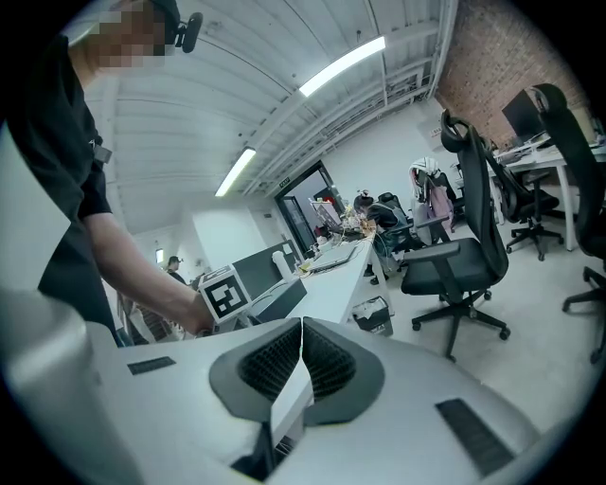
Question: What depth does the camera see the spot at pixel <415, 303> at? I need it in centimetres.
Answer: roughly 103.5 centimeters

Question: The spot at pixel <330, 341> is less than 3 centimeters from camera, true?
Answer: nope

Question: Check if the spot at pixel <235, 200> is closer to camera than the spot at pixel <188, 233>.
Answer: nope

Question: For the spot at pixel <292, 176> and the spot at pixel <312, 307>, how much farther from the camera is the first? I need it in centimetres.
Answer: roughly 345.8 centimeters

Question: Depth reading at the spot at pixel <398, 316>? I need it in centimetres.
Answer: roughly 101.8 centimeters

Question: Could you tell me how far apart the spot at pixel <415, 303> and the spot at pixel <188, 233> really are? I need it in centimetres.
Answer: roughly 367.2 centimeters

